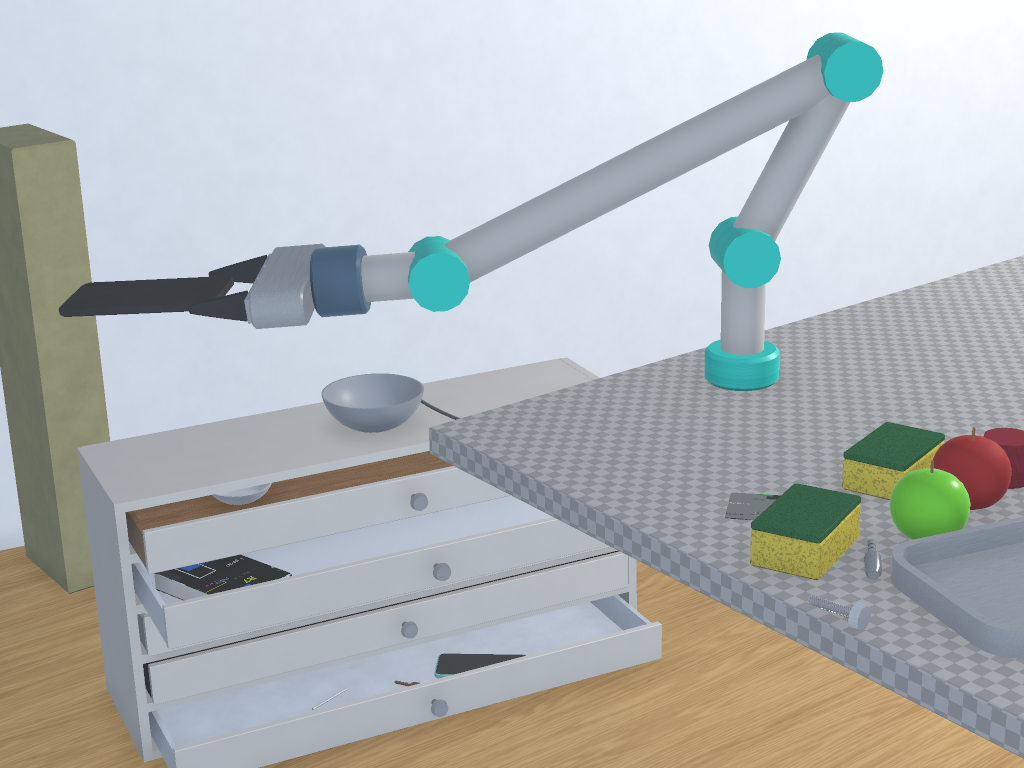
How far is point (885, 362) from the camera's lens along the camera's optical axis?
179.9 centimetres

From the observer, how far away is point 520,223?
162.3cm

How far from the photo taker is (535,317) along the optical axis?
3.70 metres

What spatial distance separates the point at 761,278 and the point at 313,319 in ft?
6.23

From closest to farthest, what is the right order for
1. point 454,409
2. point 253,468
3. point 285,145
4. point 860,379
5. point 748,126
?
point 748,126, point 860,379, point 253,468, point 454,409, point 285,145

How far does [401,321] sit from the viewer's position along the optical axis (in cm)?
356.1

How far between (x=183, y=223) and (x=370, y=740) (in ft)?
3.82

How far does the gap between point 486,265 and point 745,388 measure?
0.998 ft

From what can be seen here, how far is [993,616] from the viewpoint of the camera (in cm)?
125.5

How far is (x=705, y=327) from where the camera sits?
3.91 meters

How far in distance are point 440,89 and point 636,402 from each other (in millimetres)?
1862

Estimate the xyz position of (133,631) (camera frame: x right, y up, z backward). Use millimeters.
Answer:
(-565, -370, -2522)

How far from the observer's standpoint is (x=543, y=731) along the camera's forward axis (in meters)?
2.65

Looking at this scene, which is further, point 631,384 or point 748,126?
point 631,384

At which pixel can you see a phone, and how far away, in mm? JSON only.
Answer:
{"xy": [143, 296], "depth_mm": 1652}

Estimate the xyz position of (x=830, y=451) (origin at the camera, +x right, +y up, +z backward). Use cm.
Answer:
(29.6, -6.3, -157.1)

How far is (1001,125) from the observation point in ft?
13.49

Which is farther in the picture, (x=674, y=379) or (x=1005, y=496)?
(x=674, y=379)

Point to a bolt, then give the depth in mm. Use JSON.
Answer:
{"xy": [854, 613], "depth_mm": 1239}
